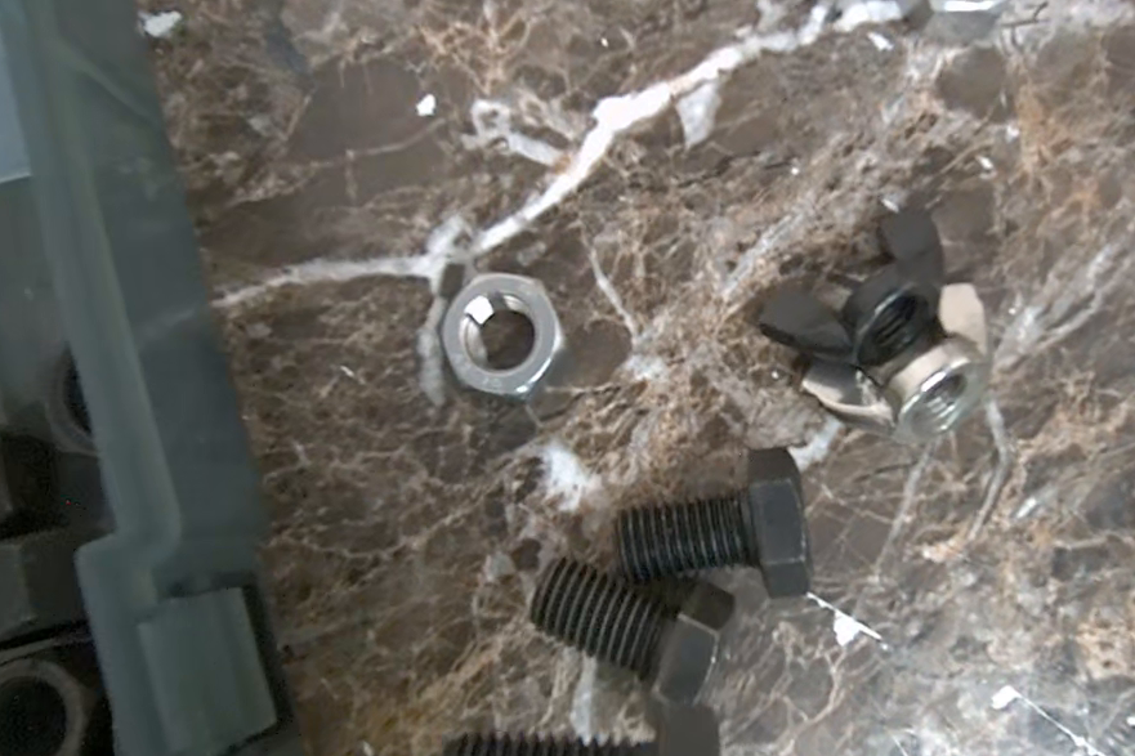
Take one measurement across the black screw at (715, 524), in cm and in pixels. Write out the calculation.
True size ≈ 3.3 cm
Edges: (617, 529), (806, 521)
Size in pixels = √((806 − 617)² + (529 − 521)²) = 189 px
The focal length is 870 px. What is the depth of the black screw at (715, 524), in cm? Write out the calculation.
Distance = focal length × true size ÷ size in pixels = 870 × 3.3 ÷ 189 = 15.2 cm
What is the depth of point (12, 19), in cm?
12.4
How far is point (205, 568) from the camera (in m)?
0.126
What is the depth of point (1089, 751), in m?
0.161
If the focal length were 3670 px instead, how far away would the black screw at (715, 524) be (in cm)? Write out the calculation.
Distance = focal length × true size ÷ size in pixels = 3670 × 3.3 ÷ 189 = 64.1 cm
